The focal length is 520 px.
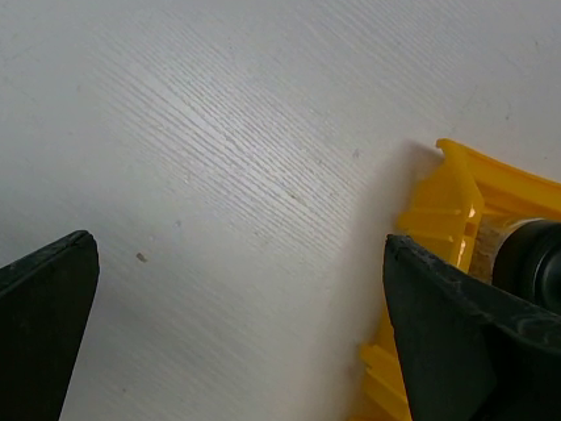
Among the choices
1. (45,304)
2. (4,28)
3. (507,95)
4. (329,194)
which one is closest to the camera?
(45,304)

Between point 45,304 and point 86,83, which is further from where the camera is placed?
point 86,83

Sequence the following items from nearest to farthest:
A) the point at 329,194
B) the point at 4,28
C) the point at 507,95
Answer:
1. the point at 4,28
2. the point at 329,194
3. the point at 507,95

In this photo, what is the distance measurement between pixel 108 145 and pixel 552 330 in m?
0.268

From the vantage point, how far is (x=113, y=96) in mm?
300

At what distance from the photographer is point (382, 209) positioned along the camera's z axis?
0.350 metres

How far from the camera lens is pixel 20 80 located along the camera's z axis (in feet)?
0.937

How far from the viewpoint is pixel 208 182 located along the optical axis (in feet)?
1.041

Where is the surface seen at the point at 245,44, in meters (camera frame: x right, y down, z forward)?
(-0.023, -0.105, 0.320)

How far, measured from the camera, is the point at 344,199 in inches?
13.47

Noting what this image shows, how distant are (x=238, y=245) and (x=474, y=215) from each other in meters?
0.139

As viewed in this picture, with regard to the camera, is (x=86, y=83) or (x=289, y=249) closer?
(x=86, y=83)

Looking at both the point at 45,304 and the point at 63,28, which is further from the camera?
the point at 63,28

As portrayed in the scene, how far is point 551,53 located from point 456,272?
0.341 metres

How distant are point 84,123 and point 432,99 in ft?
0.755

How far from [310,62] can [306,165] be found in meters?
0.067

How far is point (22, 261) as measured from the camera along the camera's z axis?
113mm

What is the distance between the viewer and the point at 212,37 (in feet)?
1.032

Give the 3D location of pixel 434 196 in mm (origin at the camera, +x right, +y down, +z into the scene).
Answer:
(94, -9, 322)

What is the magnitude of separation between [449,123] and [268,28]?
0.466 feet

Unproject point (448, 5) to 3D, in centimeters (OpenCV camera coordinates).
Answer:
(11.8, -14.3, 35.8)

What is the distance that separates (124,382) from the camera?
30.8cm

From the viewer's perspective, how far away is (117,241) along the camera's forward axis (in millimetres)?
304
